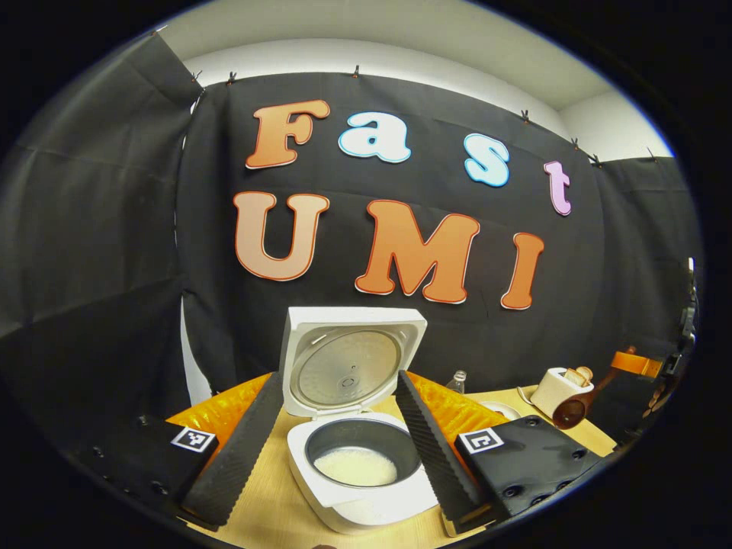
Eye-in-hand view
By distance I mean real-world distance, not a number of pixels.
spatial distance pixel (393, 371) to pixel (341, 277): 38.3 cm
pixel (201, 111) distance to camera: 61.8 cm
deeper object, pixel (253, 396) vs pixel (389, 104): pixel (389, 104)
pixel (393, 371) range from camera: 44.5 cm
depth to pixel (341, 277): 73.9 cm
